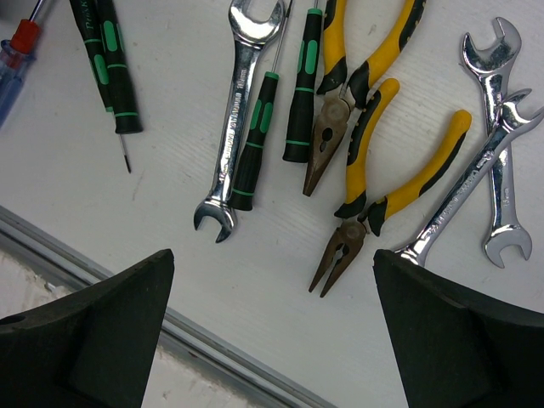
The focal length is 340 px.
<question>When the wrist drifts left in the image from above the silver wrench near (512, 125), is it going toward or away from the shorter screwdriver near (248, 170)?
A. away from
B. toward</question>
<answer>B</answer>
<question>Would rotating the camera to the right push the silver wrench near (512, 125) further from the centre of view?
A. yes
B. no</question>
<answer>B</answer>
